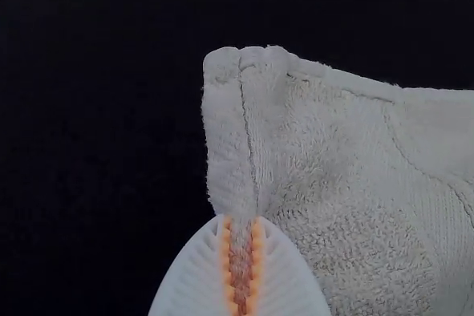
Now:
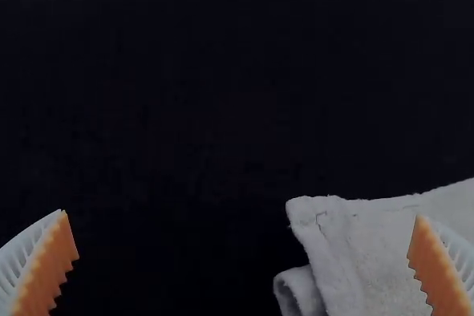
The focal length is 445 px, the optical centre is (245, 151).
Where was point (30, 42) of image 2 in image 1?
out of view
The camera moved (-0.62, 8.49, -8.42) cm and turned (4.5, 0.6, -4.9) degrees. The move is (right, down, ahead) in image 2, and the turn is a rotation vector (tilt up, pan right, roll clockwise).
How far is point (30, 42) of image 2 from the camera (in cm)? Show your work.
In image 1: out of view, so can't triangulate
Depth ≈ 26.8 cm
